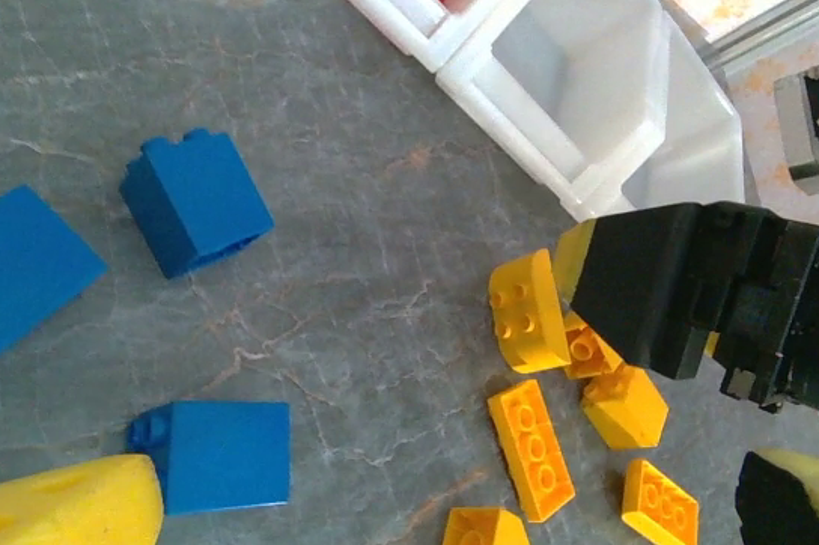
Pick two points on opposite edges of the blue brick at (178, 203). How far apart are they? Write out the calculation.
Actual size ≈ 4.3 cm
Endpoints: (137, 225), (245, 169)
Size in the image = √((245 - 137)² + (225 - 169)²) = 122 px
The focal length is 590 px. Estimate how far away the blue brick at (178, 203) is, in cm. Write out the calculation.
Depth = focal length × actual size / size in the image = 590 × 4.3 / 122 = 20.8 cm
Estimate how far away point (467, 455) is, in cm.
28.5
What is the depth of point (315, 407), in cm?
23.9
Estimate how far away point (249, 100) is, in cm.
26.1
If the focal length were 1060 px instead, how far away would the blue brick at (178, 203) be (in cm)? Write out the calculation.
Depth = focal length × actual size / size in the image = 1060 × 4.3 / 122 = 37.4 cm
